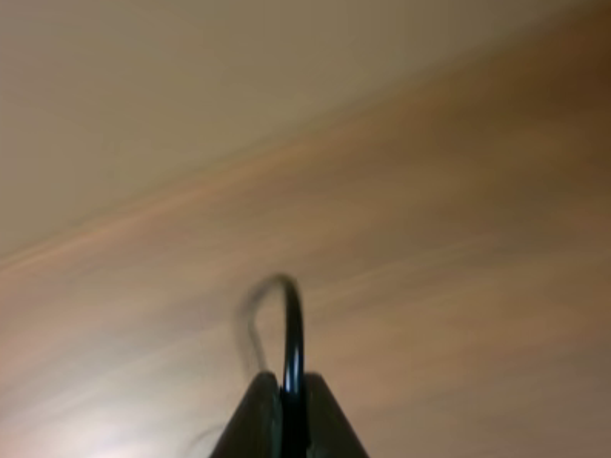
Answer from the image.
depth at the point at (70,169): 26.0 inches
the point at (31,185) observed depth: 26.1 inches
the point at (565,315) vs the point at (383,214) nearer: the point at (565,315)
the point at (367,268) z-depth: 23.7 inches
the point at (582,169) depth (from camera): 22.9 inches
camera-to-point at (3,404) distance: 26.3 inches
